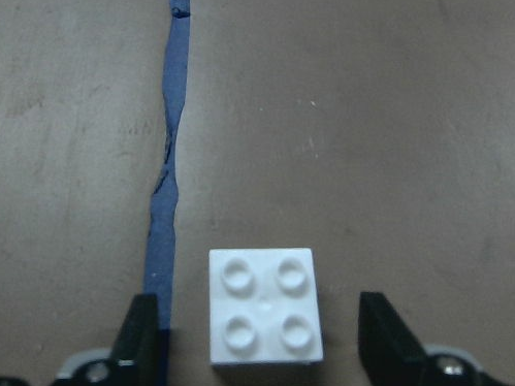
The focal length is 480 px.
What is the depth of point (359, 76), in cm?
20.3
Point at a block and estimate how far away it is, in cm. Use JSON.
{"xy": [264, 306], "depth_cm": 13.8}
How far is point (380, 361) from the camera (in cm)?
13.3
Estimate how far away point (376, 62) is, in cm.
20.6
